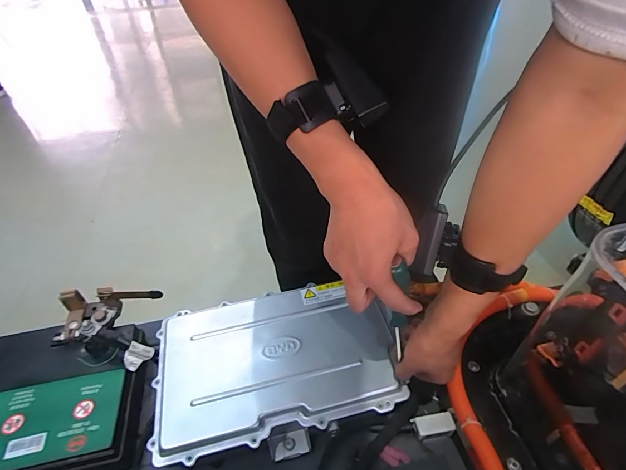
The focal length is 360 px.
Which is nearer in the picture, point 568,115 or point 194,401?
point 568,115

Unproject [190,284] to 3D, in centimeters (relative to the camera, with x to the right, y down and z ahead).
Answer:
(-38.1, 15.4, 111.3)

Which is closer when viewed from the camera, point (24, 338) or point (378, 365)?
point (378, 365)

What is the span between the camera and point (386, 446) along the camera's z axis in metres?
0.447

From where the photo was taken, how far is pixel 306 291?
553mm

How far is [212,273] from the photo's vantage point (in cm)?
111.3

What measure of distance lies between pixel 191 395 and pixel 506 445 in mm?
388

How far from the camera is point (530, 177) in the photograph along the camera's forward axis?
26.6 centimetres

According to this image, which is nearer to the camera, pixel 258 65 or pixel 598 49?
pixel 598 49

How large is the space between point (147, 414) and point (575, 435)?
52.3 centimetres

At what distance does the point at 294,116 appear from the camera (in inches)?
11.83

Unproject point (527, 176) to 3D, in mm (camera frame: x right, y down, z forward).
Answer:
(160, -44, 267)

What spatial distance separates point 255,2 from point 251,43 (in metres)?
0.031

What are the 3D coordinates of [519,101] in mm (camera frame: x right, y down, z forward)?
(149, -96, 258)

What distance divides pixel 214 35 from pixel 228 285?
877mm

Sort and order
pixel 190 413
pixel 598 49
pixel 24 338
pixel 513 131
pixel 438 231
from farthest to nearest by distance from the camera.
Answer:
pixel 24 338, pixel 190 413, pixel 438 231, pixel 513 131, pixel 598 49

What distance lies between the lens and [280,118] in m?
0.306

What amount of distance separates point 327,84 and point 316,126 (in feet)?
0.144

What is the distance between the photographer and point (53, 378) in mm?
492

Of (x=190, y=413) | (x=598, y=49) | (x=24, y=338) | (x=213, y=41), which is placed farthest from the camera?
(x=24, y=338)

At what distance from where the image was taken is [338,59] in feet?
1.063

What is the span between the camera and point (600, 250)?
29.5cm

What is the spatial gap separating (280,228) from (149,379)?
0.307m
